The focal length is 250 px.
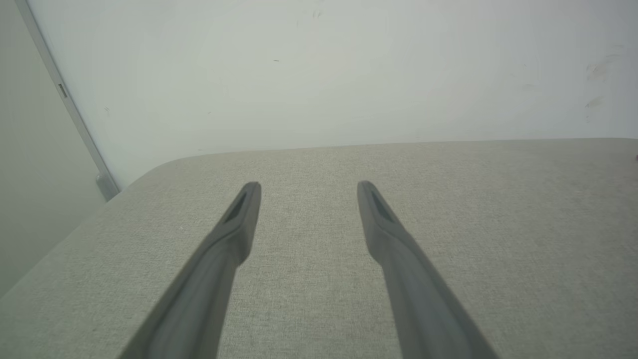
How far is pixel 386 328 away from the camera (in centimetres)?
19.2

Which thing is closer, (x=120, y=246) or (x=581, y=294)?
(x=581, y=294)

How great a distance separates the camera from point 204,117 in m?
0.69

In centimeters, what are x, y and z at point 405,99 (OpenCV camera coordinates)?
(22.9, -19.0, 64.0)

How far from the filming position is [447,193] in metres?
0.32

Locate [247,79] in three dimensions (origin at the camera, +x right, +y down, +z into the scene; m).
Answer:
(-0.185, -0.241, 0.628)

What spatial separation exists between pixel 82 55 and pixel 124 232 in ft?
2.00

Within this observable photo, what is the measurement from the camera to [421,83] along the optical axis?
617mm

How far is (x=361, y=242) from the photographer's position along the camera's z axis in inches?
10.31

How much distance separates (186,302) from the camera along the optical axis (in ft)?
0.19

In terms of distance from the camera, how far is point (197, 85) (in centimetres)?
64.2

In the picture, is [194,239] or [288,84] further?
[288,84]

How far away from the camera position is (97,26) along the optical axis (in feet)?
1.87

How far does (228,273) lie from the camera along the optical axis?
7.3cm

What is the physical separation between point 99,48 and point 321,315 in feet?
2.69

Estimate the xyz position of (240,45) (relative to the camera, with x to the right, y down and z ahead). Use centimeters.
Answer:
(-19.1, -31.0, 58.9)

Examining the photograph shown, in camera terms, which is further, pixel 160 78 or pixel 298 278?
pixel 160 78

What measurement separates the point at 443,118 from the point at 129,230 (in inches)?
28.50

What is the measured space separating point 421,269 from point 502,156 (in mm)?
441

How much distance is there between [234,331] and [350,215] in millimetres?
168

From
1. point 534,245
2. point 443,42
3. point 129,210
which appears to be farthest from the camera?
point 443,42

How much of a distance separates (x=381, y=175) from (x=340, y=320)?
226mm

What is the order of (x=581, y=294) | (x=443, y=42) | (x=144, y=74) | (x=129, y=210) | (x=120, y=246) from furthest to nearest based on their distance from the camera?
(x=144, y=74) > (x=443, y=42) > (x=129, y=210) > (x=120, y=246) > (x=581, y=294)
